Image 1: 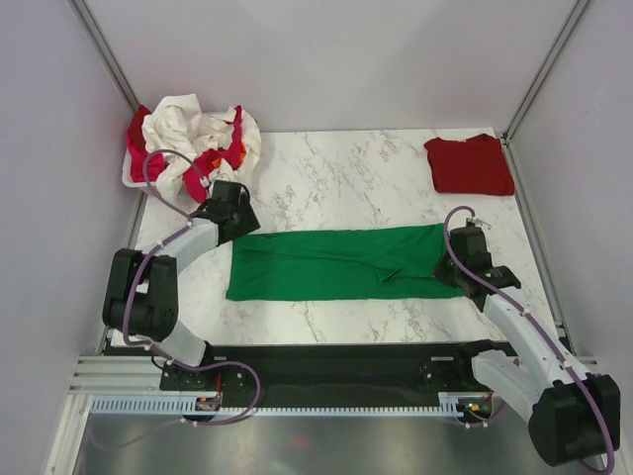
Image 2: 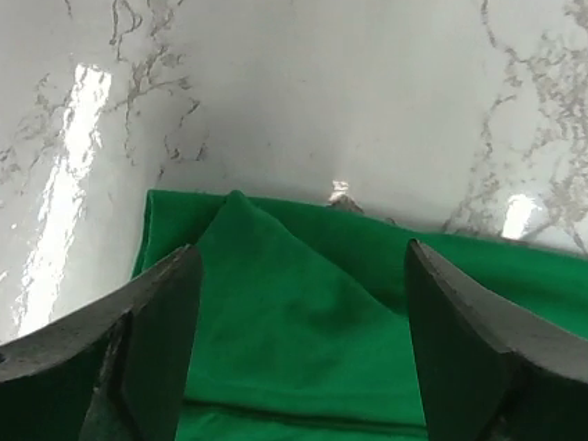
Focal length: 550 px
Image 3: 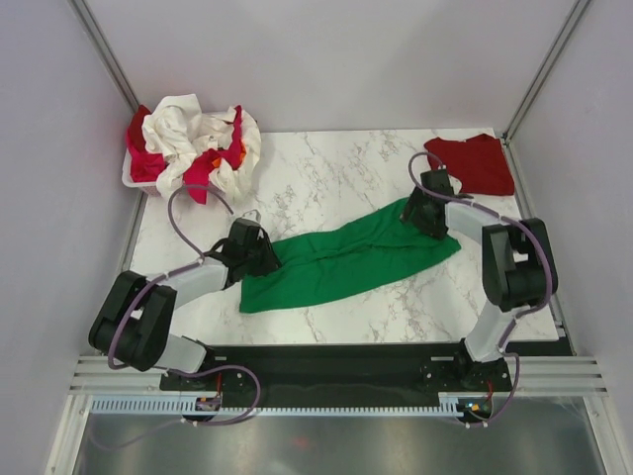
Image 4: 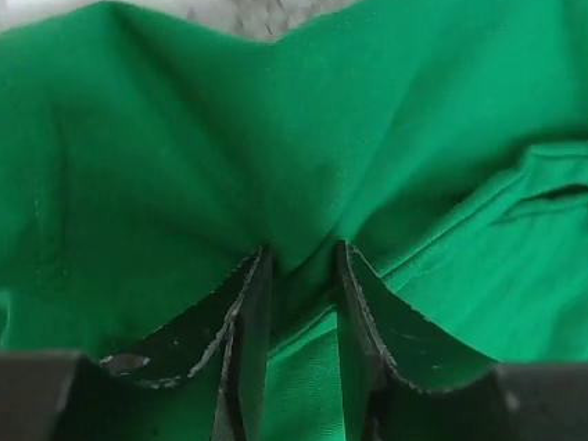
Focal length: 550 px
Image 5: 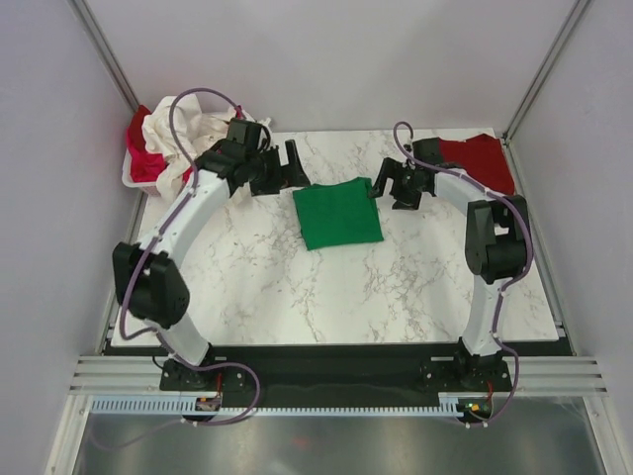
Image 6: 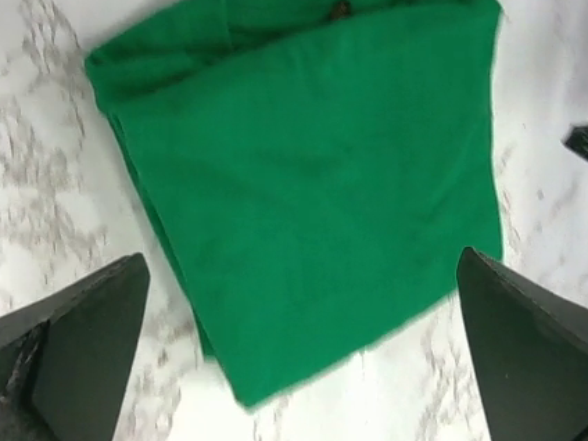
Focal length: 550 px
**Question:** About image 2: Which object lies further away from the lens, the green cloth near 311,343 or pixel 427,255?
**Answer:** The green cloth near 311,343.

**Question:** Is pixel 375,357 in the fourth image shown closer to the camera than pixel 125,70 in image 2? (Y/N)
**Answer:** Y.

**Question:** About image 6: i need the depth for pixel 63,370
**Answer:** 9.9 cm.

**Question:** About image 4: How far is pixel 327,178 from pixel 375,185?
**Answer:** 1.7 cm.

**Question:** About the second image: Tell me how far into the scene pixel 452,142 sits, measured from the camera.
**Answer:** 19.5 cm.

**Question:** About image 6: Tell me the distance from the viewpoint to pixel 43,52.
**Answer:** 22.7 cm.

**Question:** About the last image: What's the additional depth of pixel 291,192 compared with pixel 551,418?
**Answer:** 18.1 cm.

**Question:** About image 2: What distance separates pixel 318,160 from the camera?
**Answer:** 18.7 cm.

